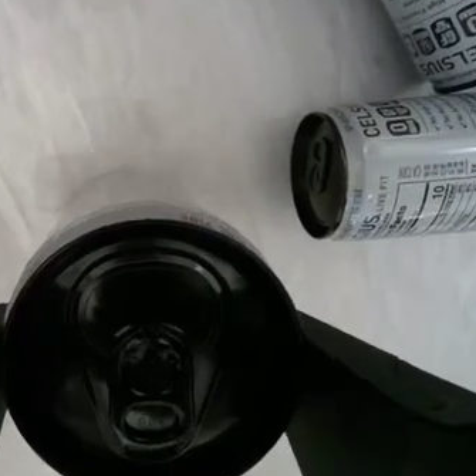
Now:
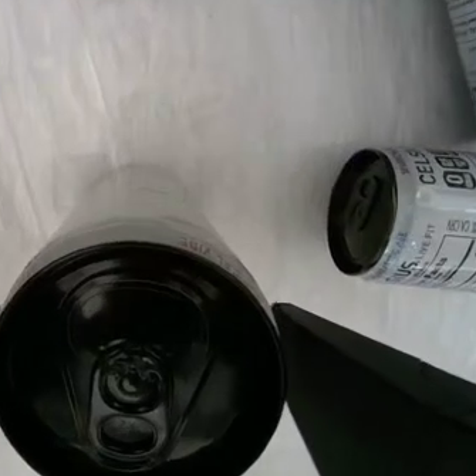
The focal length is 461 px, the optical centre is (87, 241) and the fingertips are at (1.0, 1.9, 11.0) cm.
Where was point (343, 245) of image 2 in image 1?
[309, 209]
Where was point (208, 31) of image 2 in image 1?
[139, 29]
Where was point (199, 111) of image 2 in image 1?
[148, 108]
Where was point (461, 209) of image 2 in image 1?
[409, 155]
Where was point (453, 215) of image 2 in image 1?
[403, 162]
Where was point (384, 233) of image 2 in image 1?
[341, 192]
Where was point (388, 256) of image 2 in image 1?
[349, 214]
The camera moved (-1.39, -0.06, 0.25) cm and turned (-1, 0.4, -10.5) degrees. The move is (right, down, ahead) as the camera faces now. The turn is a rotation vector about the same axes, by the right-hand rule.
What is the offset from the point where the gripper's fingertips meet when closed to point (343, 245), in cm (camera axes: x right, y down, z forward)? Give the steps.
Match in image 1: (309, 209)
Lens distortion: small
Without the rotation = (309, 209) rotated by (1, -0.4, 10.5) degrees = (308, 242)
Shift in x = 308 - 343 = -35 px
Pixels from centre = 308 - 87 = 221 px
Depth = (focal length · move right - pixels from centre · move ahead) / shift = (461 · (-1.39) - 221 · 0.25) / (-35) = (-640.79 - 55.25) / (-35) = -696.04 / (-35) = 19.9 cm
Right of the camera = (x - centre x) · depth / focal length = (343 - 87) · 19.9 / 461 = 11.1 cm
Down from the camera = (y - centre y) · depth / focal length = (245 - 241) · 19.9 / 461 = 0.2 cm
Offset = (right, down, depth) - fingertips = (11.1, 0.2, 19.9) - (1.0, 1.9, 11.0) = (10.1, -1.7, 8.9) cm
Between the fingers? no
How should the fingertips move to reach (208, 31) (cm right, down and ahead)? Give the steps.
Match in image 1: (139, 29)
Lens distortion: small
Without the rotation = (139, 29) rotated by (1, -0.4, 10.5) degrees = (175, 32)
Shift in x = 175 - 208 = -33 px
Pixels from centre = 175 - 87 = 88 px
Depth = (focal length · move right - pixels from centre · move ahead) / shift = (461 · (-1.39) - 88 · 0.25) / (-33) = (-640.79 - 22) / (-33) = -662.79 / (-33) = 20.1 cm
Right of the camera = (x - centre x) · depth / focal length = (208 - 87) · 20.1 / 461 = 5.3 cm
Down from the camera = (y - centre y) · depth / focal length = (31 - 241) · 20.1 / 461 = -9.2 cm
Offset = (right, down, depth) - fingertips = (5.3, -9.2, 20.1) - (1.0, 1.9, 11.0) = (4.3, -11.1, 9.1) cm
Between the fingers? no
